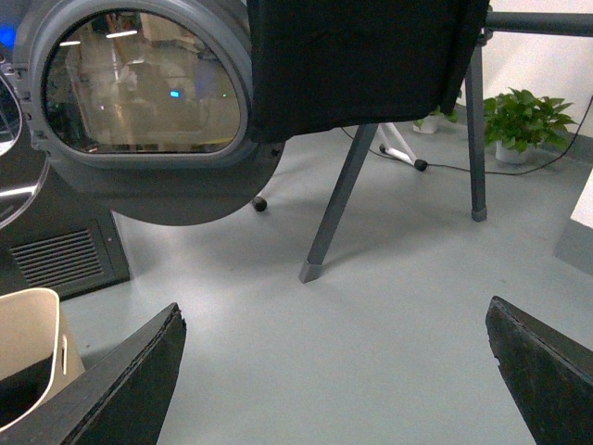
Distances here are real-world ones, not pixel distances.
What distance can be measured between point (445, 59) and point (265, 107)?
39.9cm

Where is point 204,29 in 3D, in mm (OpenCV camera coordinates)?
(-149, -317, 587)

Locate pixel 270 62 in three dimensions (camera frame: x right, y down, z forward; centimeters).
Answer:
(-4.2, -25.5, 57.1)

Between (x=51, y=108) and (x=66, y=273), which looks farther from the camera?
(x=66, y=273)

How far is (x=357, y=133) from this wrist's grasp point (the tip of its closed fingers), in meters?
0.731

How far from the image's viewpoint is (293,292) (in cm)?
93.4

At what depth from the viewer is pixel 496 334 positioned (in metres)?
0.096

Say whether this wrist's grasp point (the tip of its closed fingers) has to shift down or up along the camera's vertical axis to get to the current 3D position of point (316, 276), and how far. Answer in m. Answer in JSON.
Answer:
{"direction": "down", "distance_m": 0.108}

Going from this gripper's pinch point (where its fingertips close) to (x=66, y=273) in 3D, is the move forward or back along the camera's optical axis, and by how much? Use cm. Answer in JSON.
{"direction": "forward", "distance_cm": 79.3}

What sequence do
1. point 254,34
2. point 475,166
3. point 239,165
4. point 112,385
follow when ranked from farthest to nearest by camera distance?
1. point 475,166
2. point 239,165
3. point 254,34
4. point 112,385

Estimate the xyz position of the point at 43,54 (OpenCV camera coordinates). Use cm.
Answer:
(-41.7, -28.4, 60.0)

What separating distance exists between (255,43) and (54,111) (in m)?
0.396

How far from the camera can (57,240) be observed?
85.6 centimetres

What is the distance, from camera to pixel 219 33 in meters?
0.592

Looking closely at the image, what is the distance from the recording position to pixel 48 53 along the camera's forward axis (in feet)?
1.974

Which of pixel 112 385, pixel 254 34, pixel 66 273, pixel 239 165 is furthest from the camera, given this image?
pixel 66 273

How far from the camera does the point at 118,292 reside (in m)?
0.942

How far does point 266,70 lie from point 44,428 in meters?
0.588

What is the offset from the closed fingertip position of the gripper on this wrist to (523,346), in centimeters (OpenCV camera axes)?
(4.4, 0.5, -1.7)

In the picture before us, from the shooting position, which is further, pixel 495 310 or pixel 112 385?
pixel 495 310

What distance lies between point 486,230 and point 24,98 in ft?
4.065

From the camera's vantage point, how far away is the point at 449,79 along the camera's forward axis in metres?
0.757

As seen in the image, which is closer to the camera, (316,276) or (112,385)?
(112,385)

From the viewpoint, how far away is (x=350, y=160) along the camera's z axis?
31.46 inches

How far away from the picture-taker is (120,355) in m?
0.078

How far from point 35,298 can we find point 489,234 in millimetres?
1202

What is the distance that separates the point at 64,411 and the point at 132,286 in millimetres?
984
